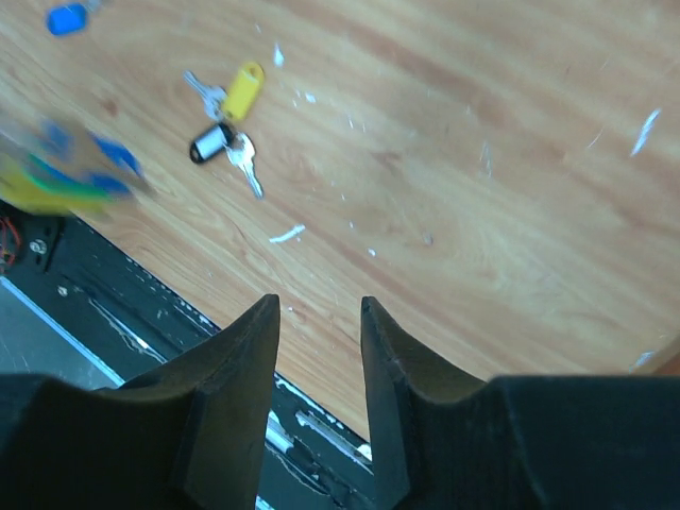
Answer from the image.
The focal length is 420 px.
Question: A person stands across from the camera looking straight at it. To that person, is the yellow-tagged key at column 247, row 85 on the left or right side of the blue-tagged key at column 69, row 18?
Answer: left

Question: If you walked around to the far side and faced the camera, would the blue-tagged key at column 69, row 18 be on your right or left relative to the yellow-tagged key at column 247, row 85?
Answer: right

